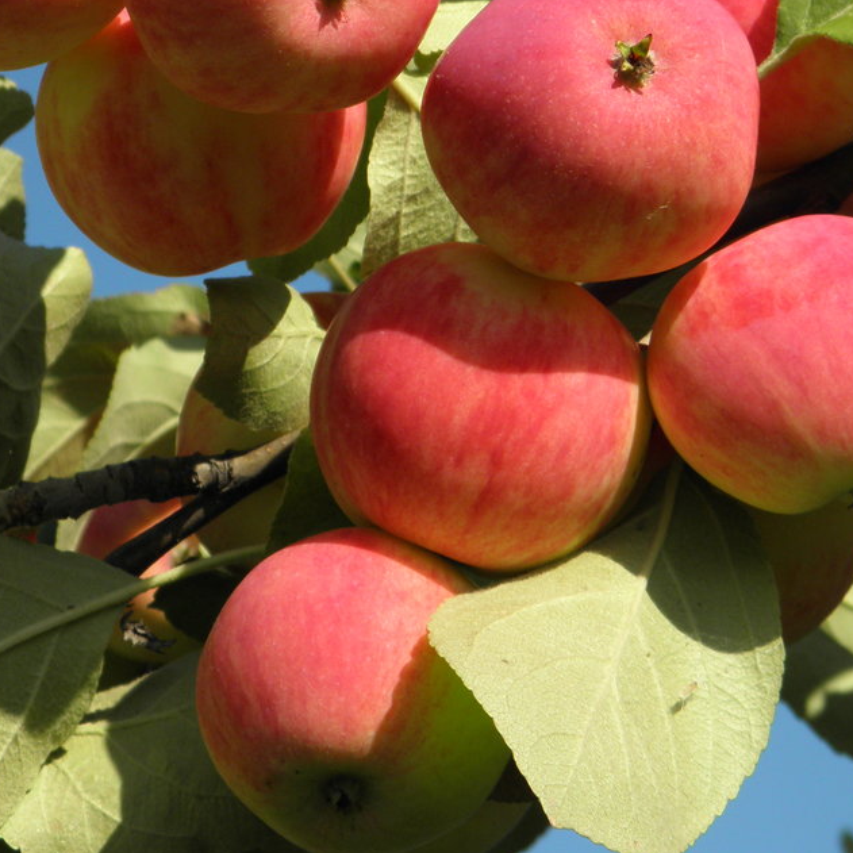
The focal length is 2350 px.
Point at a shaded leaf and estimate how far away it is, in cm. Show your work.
Pixel: (633, 671)
Opposite edges: (561, 826), (714, 492)
Apparent size = sqrt((714 - 561)^2 + (826 - 492)^2) = 367 px
Physical size ≈ 6.5 cm
Distance = focal length * physical size / apparent size = 2350 * 6.5 / 367 = 41.6 cm
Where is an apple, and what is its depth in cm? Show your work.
Pixel: (479, 408)
Opposite edges: (326, 337), (634, 480)
Apparent size = sqrt((634 - 326)^2 + (480 - 337)^2) = 340 px
Physical size ≈ 6.2 cm
Distance = focal length * physical size / apparent size = 2350 * 6.2 / 340 = 42.9 cm
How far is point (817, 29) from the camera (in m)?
0.451
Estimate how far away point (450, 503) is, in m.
0.425
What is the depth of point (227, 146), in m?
0.462
